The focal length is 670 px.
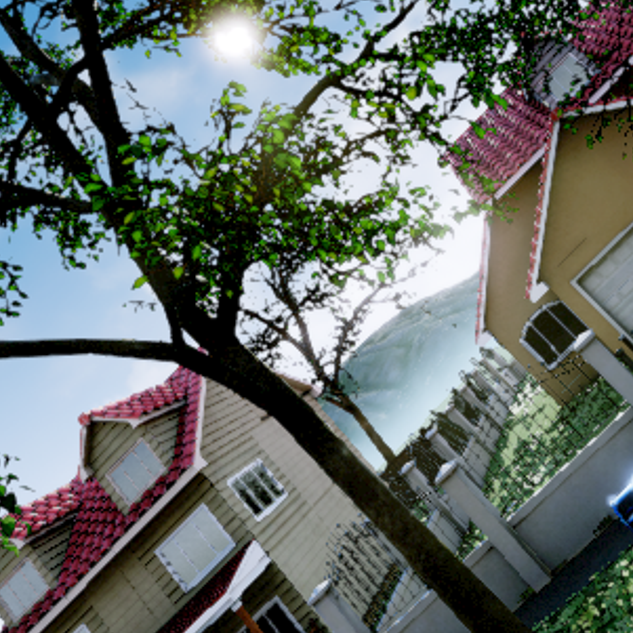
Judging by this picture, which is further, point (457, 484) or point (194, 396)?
point (194, 396)

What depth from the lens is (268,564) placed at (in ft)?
62.5

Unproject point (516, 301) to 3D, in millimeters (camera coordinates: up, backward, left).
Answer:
(557, -21506, -6569)

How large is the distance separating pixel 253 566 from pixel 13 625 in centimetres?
814

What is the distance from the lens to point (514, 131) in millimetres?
22150

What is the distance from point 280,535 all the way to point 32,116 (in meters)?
13.8

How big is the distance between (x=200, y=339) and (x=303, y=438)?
2045 millimetres

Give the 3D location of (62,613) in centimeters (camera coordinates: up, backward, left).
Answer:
(-781, -2154, 673)

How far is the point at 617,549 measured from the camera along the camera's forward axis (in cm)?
1051

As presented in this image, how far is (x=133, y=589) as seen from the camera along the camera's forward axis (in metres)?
20.6

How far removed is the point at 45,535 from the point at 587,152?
18.7 meters

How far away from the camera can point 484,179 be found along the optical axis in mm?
6300

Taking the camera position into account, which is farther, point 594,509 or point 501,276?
point 501,276

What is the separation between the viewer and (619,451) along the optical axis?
1129 centimetres

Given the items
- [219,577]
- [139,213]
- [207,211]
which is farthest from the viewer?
[219,577]

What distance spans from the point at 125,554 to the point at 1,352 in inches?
535

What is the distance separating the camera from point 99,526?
21295 millimetres

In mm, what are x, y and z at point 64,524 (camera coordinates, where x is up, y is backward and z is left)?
(-5880, -22923, 7288)

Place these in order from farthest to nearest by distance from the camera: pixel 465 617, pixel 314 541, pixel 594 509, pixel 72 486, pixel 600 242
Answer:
pixel 72 486, pixel 314 541, pixel 600 242, pixel 594 509, pixel 465 617

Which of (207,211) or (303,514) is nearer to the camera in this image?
(207,211)

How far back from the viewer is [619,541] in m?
10.7

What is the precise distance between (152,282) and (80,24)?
3.89 m

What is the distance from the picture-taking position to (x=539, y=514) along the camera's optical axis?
469 inches
